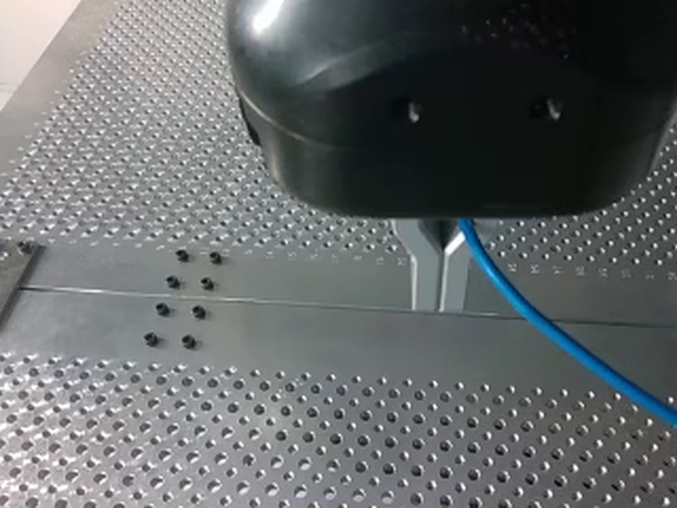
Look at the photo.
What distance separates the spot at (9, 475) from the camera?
46.4 centimeters
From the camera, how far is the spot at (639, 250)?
57.1 centimeters
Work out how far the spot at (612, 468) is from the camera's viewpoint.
43.9 centimeters
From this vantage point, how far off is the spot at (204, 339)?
53.0 centimeters
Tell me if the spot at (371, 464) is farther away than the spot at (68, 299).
no
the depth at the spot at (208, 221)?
62.0 centimeters
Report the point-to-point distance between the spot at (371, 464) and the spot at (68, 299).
29.6 centimeters
